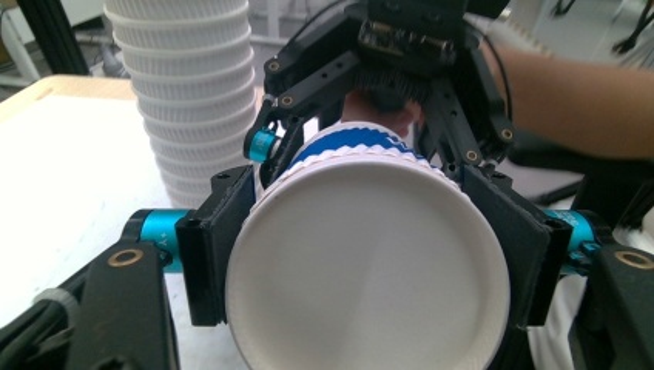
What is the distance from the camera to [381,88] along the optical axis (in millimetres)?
178

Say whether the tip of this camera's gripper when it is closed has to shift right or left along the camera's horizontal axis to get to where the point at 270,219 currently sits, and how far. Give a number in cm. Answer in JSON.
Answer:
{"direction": "left", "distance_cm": 2.2}

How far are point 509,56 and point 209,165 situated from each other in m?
0.277

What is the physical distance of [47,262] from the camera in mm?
276

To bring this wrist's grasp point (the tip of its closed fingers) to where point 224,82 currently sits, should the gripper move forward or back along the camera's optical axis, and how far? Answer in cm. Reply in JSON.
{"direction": "forward", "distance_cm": 8.6}

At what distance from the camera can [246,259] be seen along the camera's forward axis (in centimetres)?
7.5

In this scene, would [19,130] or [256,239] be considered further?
[19,130]

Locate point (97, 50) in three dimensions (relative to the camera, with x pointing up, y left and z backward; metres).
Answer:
(0.911, 1.546, -2.239)

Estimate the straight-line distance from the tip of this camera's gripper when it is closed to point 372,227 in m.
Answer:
0.042

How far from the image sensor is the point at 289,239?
73 millimetres

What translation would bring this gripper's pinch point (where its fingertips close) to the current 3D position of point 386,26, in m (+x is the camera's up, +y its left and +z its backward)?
(0.085, -0.019, -0.049)

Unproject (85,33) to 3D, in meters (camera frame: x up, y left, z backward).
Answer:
(1.075, 1.708, -2.347)

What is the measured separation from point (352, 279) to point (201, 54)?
162mm

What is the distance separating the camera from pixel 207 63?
18.9cm

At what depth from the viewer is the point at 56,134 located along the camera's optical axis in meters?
0.416

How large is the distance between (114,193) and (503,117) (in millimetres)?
357

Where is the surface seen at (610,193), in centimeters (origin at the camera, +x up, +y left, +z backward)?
(-1.0, -33.8, -39.7)

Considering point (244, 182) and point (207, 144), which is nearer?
point (244, 182)

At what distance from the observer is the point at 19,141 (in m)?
0.400

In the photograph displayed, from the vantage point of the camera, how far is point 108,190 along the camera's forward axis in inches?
13.64

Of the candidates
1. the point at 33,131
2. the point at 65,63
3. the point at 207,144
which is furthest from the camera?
the point at 65,63

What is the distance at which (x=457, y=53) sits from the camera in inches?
6.84

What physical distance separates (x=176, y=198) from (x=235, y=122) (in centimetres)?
8.1

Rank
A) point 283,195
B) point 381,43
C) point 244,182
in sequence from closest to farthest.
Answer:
point 283,195
point 244,182
point 381,43

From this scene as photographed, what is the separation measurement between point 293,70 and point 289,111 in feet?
0.080

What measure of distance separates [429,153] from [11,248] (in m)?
0.349

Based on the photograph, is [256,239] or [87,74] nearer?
[256,239]
